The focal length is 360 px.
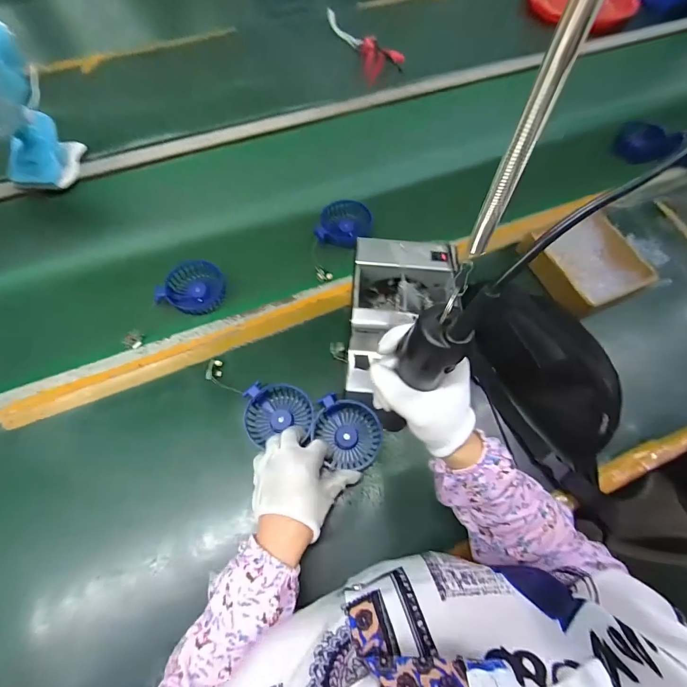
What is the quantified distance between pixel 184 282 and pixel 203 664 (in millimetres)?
483

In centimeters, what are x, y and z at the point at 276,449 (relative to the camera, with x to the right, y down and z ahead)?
(-7.9, 12.5, 42.2)

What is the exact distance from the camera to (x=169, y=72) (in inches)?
36.23

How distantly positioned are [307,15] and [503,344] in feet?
8.624

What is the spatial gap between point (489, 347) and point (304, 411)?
0.931 feet

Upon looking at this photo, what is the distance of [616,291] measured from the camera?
0.522 m

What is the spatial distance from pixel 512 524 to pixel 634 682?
0.465ft

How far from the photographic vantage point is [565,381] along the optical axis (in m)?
0.469

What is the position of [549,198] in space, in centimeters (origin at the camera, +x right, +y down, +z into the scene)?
(41.4, -29.2, 72.3)

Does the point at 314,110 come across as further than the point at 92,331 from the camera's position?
Yes

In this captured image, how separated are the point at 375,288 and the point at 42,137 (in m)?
0.653

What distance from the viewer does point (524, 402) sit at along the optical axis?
0.506m

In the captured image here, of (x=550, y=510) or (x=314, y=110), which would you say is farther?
(x=314, y=110)

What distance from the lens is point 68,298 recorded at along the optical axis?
0.613m

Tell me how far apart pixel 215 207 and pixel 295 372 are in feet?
1.298

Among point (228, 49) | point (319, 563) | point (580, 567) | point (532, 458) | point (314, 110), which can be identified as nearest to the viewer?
point (580, 567)

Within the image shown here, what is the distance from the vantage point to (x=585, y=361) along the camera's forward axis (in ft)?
1.492

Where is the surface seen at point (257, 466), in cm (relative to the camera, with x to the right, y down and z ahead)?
(-10.1, 14.4, 42.3)

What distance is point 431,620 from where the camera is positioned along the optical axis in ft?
0.832

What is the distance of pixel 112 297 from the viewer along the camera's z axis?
2.142 ft

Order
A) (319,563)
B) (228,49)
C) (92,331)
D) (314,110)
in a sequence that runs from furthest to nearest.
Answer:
(228,49), (314,110), (92,331), (319,563)

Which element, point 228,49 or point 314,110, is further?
point 228,49

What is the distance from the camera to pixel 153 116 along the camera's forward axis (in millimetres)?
955
